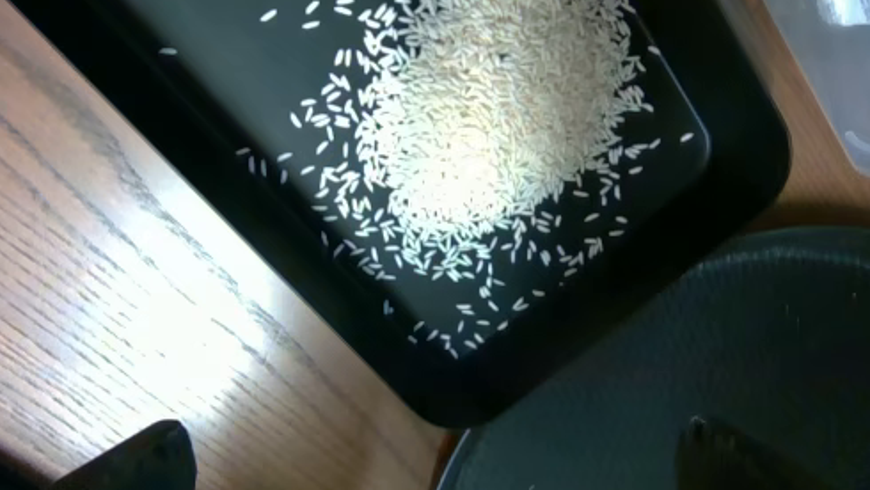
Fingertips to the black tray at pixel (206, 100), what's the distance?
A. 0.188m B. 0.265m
A
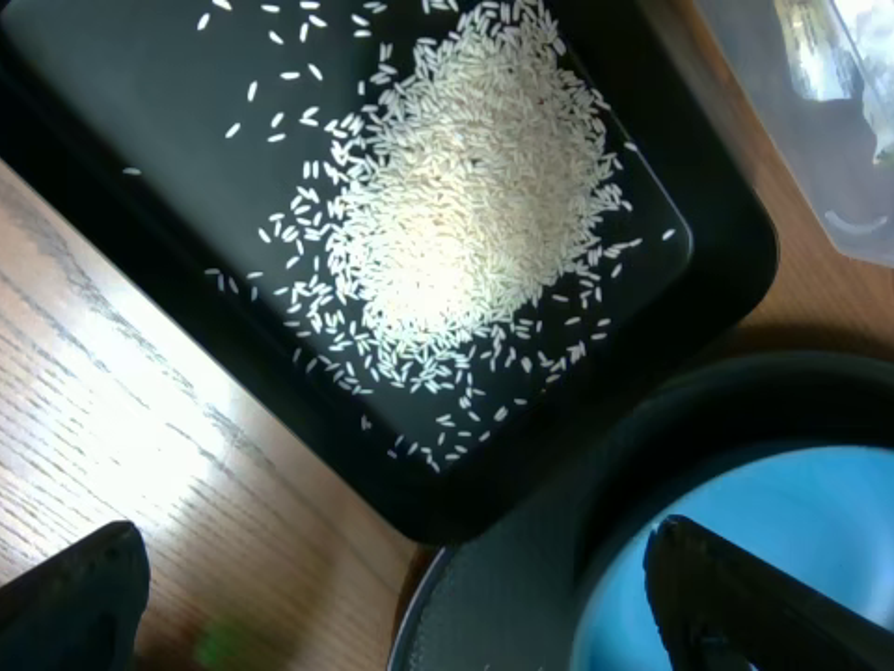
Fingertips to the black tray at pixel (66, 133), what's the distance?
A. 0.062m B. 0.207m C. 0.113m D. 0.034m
B
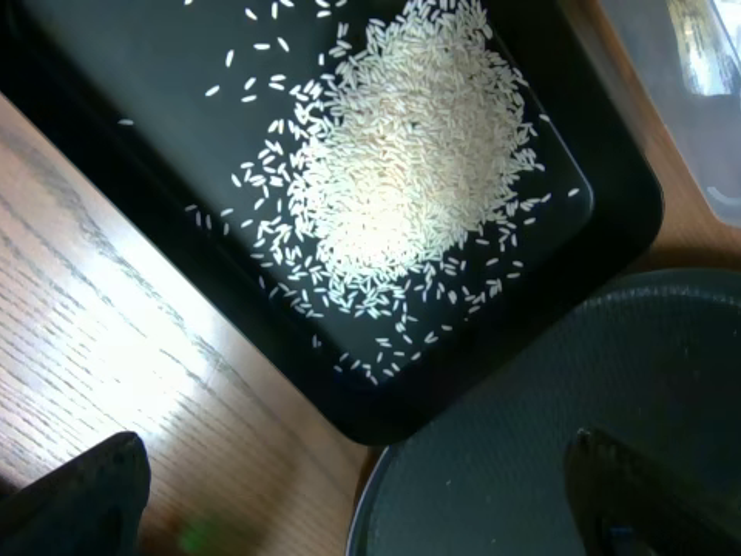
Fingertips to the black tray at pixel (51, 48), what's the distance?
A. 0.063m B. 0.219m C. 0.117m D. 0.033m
B
